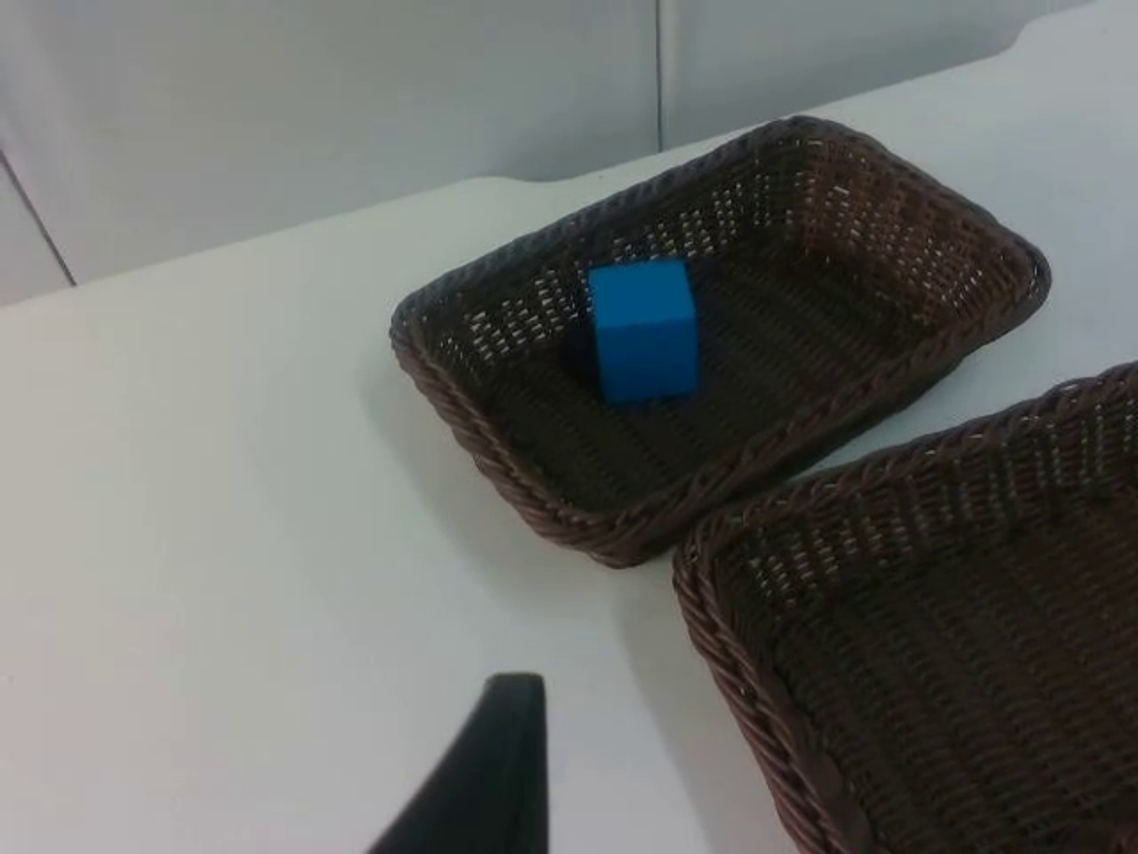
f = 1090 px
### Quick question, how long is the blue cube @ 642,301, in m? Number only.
0.067

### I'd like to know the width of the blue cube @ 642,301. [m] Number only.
0.047

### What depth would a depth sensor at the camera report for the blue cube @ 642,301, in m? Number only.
0.534

